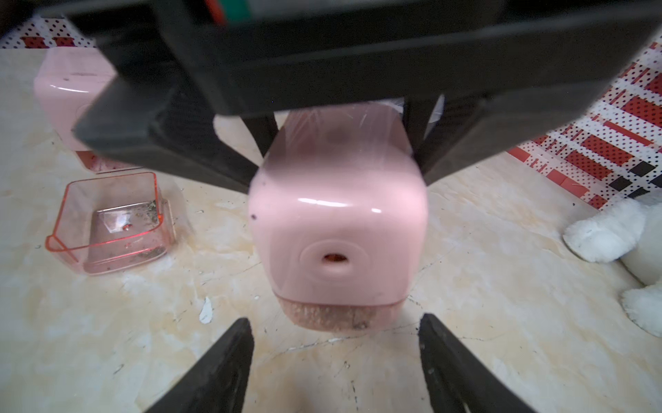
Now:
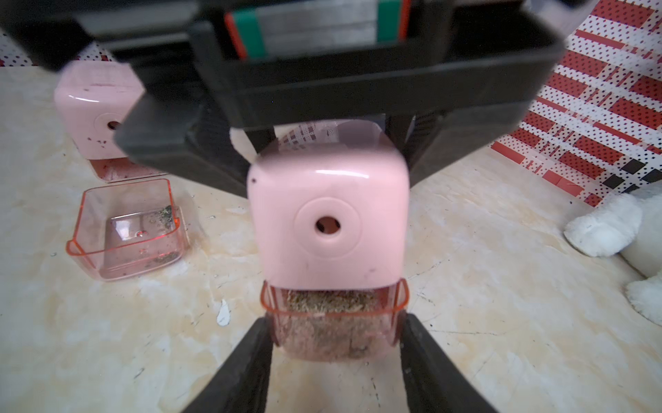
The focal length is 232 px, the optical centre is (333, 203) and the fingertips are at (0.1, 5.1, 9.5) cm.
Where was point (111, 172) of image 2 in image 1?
[99, 163]
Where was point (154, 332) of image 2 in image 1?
[135, 328]
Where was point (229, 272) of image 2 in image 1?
[214, 269]
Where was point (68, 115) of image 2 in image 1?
[48, 105]
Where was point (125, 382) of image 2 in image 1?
[104, 378]
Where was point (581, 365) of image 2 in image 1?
[568, 374]
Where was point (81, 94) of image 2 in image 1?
[61, 84]
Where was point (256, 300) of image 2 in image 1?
[241, 300]
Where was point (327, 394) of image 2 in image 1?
[305, 396]
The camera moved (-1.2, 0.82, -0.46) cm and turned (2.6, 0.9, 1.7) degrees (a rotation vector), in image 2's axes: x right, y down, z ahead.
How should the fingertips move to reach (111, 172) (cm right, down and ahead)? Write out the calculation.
In image 1: (99, 163)
Lens distortion: small
Without the rotation = (99, 163) rotated by (-2.6, -0.9, -1.7) degrees = (92, 180)
Parallax in x = 92 − 111 = -19 px
Pixels from centre = 92 − 333 = -241 px
Depth = (focal length × move right − pixels from centre × move ahead) ÷ parallax = (232 × (-1.2) − (-241) × (-0.46)) ÷ (-19) = (-278.4 − 110.86) ÷ (-19) = -389.26 ÷ (-19) = 20.5 cm
Right of the camera ≈ -19.7 cm
Down from the camera ≈ -2.5 cm
Offset = (right, down, depth) − fingertips = (-19.7, -2.5, 20.5) − (0.1, 5.1, 9.5) = (-19.8, -7.6, 11.0) cm
If I closed now, would that point be between the fingertips? no
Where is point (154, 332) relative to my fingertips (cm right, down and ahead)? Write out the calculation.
In image 1: (135, 328)
Lens distortion: small
Without the rotation = (135, 328) rotated by (-2.6, -0.9, -1.7) degrees = (127, 350)
Parallax in x = 127 − 154 = -27 px
Pixels from centre = 127 − 333 = -206 px
Depth = (focal length × move right − pixels from centre × move ahead) ÷ parallax = (232 × (-1.2) − (-206) × (-0.46)) ÷ (-27) = (-278.4 − 94.76) ÷ (-27) = -373.16 ÷ (-27) = 13.8 cm
Right of the camera ≈ -10.7 cm
Down from the camera ≈ 7.2 cm
Offset = (right, down, depth) − fingertips = (-10.7, 7.2, 13.8) − (0.1, 5.1, 9.5) = (-10.8, 2.1, 4.3) cm
If I closed now, would that point be between the fingertips? no
